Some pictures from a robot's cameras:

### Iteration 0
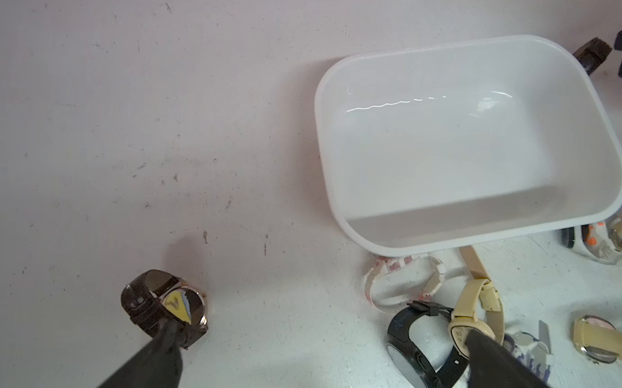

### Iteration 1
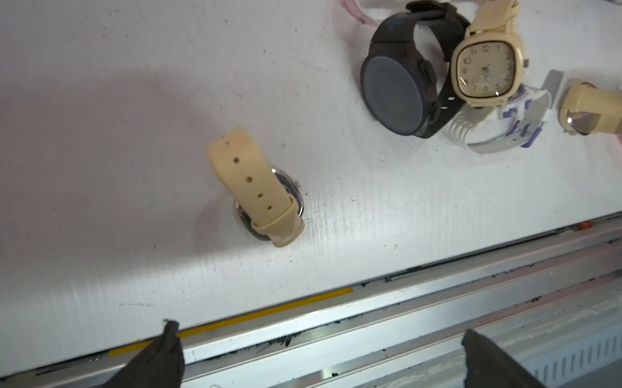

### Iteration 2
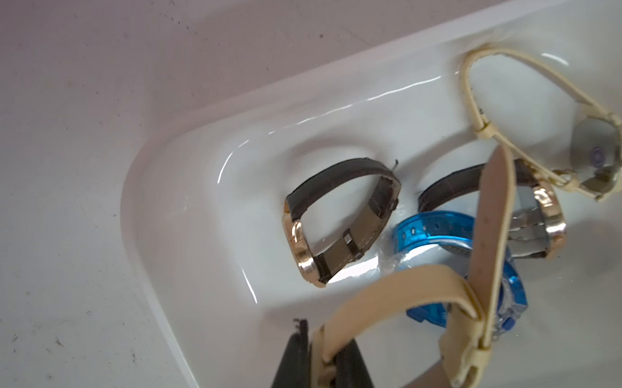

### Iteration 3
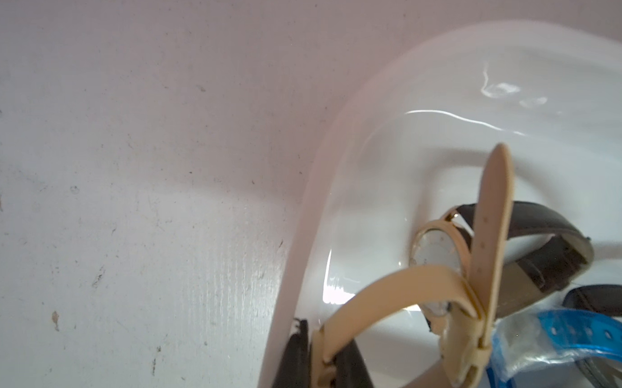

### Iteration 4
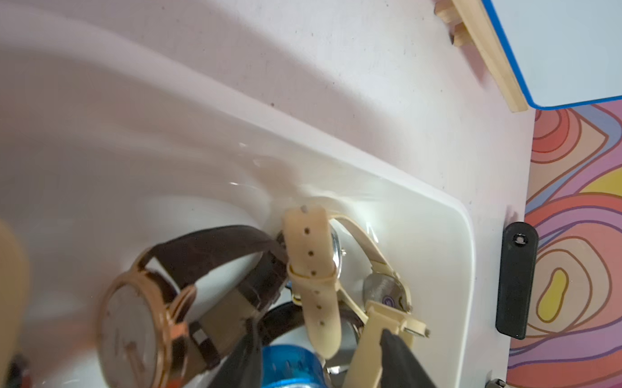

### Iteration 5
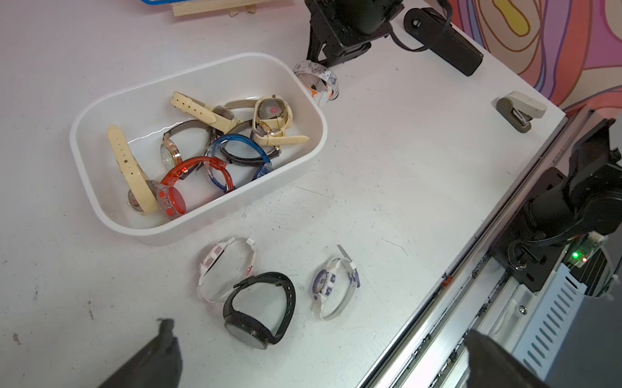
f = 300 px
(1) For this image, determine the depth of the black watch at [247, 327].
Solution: 26.6 cm
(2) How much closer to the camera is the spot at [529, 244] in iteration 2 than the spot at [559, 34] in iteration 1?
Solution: 4.4 cm
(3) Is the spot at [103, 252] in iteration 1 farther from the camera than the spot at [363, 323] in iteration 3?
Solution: yep
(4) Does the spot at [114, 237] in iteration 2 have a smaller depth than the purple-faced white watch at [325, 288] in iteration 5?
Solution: yep
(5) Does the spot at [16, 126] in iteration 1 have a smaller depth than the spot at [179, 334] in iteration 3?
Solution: yep
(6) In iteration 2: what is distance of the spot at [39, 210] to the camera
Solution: 20.5 cm
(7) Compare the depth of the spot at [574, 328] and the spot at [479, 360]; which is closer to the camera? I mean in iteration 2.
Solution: the spot at [479, 360]
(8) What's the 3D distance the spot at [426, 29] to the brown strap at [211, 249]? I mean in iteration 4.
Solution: 23.1 cm
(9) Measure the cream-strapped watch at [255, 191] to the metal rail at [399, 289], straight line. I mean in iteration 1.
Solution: 14.8 cm
